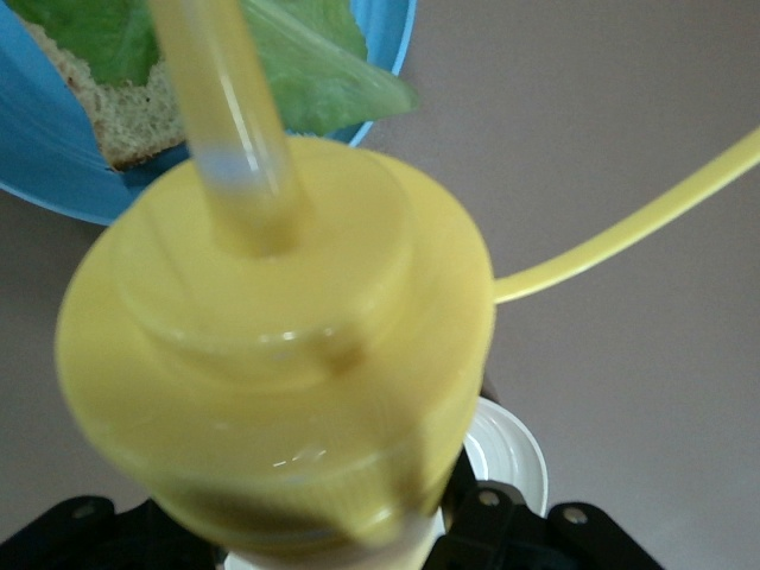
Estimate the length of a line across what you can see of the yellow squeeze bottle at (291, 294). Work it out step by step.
True span ≈ 7.4 cm
Edges: (102, 238), (486, 353)
Span in the image = √((486 - 102)² + (353 - 238)²) = 401 px
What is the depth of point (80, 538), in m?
0.097
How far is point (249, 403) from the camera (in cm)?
7.1
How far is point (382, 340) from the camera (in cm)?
7.5
